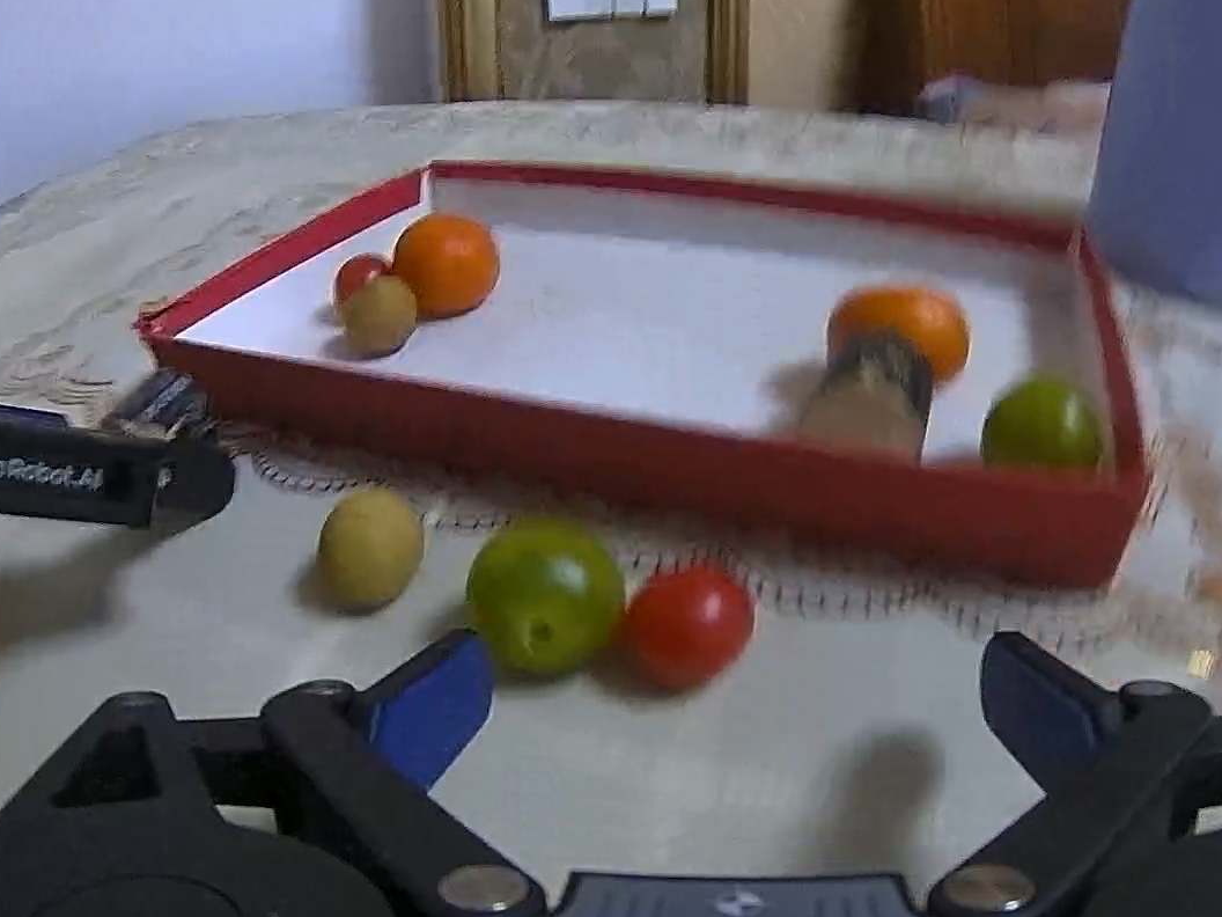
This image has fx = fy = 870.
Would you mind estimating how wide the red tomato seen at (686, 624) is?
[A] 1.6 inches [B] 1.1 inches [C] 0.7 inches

[B]

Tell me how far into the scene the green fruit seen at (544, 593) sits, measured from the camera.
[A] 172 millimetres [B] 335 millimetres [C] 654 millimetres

[A]

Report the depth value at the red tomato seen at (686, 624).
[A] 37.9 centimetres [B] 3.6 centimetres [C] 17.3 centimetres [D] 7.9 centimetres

[C]

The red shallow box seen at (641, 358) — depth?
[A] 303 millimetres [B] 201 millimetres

[A]

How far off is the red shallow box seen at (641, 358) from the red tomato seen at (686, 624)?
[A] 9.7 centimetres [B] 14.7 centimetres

[B]

